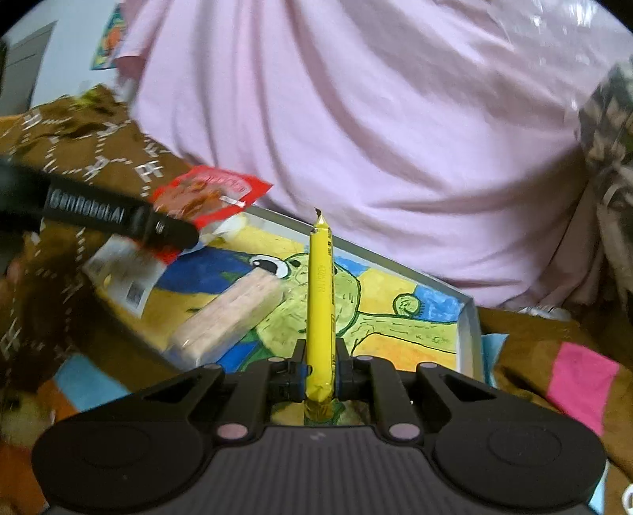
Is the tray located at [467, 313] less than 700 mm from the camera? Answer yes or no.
Yes.
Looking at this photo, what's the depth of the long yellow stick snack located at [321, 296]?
The z-distance from the camera to the long yellow stick snack located at [321, 296] is 126 mm.
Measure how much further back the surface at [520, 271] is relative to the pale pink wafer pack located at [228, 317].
Along the viewing axis, the surface at [520, 271] lies beyond the pale pink wafer pack located at [228, 317] by 121 mm.
